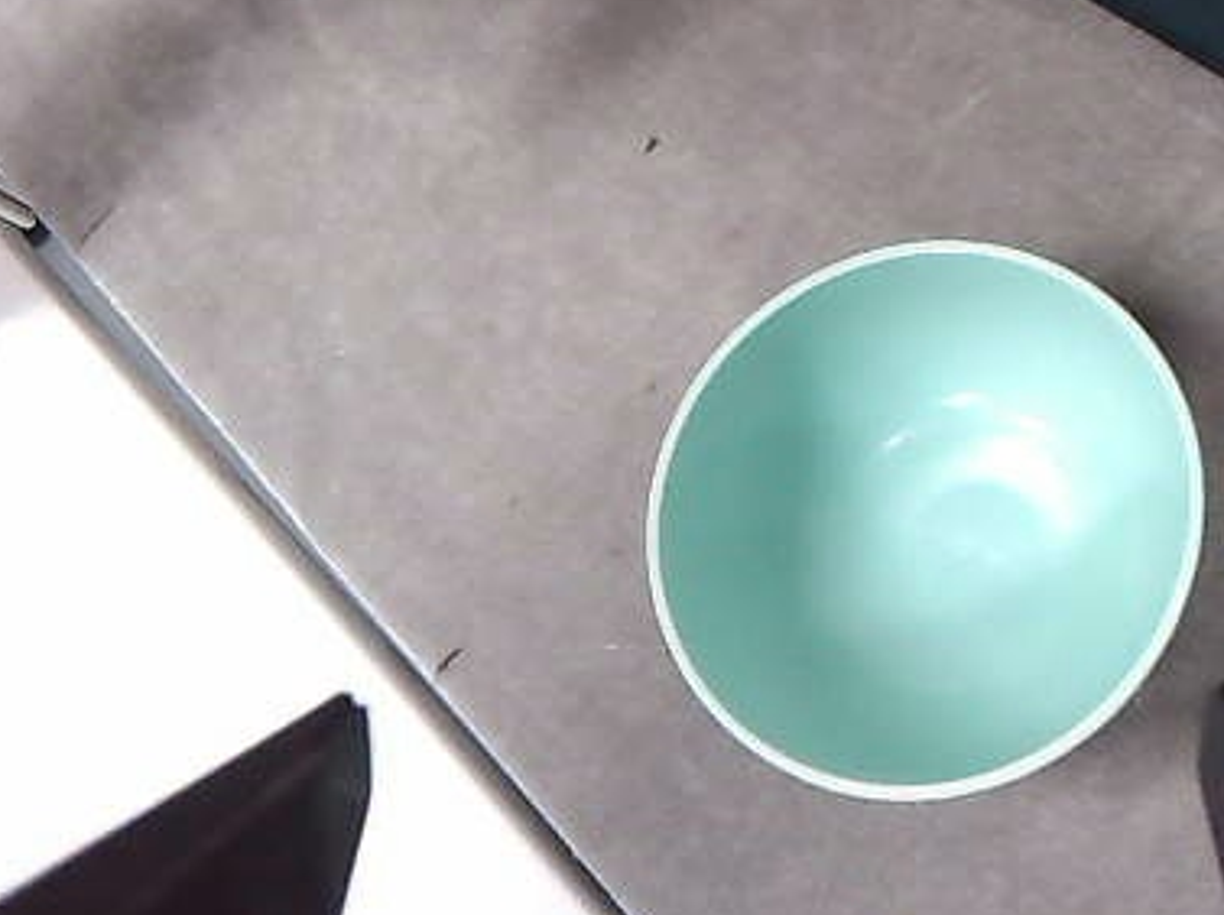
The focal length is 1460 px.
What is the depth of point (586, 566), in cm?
39.1
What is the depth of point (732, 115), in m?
0.425
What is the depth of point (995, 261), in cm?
31.8
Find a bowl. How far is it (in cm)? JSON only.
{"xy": [926, 517], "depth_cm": 35.7}
